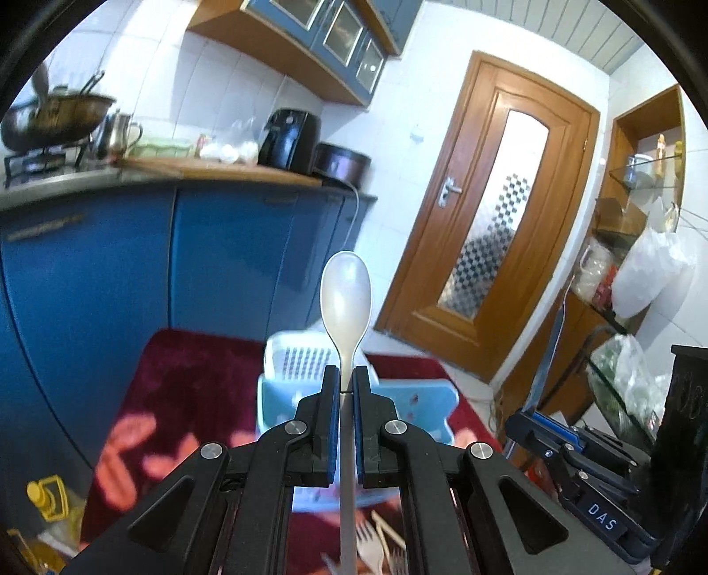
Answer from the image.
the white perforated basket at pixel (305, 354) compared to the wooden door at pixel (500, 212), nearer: white perforated basket
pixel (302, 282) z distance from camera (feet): 4
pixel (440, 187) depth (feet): 4
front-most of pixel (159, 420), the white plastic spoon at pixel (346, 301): white plastic spoon at pixel (346, 301)
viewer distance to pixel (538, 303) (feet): 4
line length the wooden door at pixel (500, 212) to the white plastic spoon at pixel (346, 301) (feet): 5
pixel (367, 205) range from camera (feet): 5
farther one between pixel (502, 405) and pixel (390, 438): pixel (502, 405)
